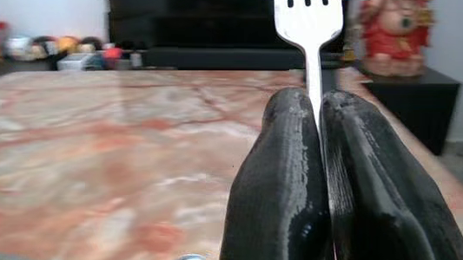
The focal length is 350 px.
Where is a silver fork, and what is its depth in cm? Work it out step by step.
Position in the image: (307, 26)
Edges: (275, 24), (342, 22)
Apparent size = √((342 − 275)² + (24 − 22)²) = 67 px
Physical size ≈ 2.2 cm
Depth = focal length × physical size ÷ apparent size = 350 × 2.2 ÷ 67 = 11.5 cm
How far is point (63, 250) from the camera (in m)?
0.313
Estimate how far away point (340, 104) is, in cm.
8.4
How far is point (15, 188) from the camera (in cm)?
40.2
